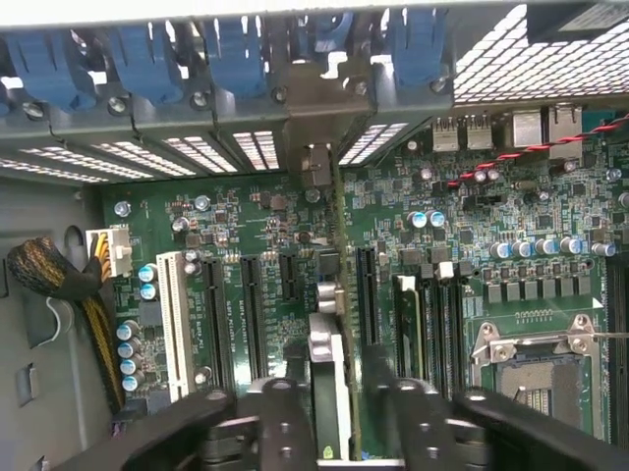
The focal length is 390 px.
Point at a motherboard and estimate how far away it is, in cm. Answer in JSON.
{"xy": [477, 279], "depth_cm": 21.5}
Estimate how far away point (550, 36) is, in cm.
8.1
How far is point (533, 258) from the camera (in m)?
0.216
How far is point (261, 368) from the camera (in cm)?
21.0
